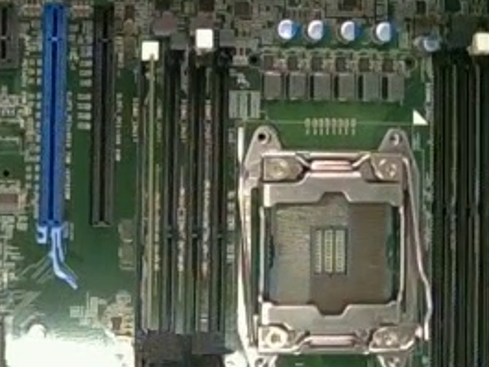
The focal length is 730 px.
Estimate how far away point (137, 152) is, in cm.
30.3
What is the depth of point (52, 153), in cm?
29.5
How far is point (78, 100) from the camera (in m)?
0.304
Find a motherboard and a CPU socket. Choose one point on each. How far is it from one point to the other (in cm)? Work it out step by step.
Motherboard: pixel (83, 135), depth ~ 30.3 cm
CPU socket: pixel (334, 270), depth ~ 30.2 cm
Offset across the image ~ 11.9 cm
Depth offset = 30.3 - 30.2 = 0.1 cm
Straight-line distance = sqrt(offset across the image**2 + depth offset**2) = sqrt(11.9**2 + 0.1**2) = 11.9 cm
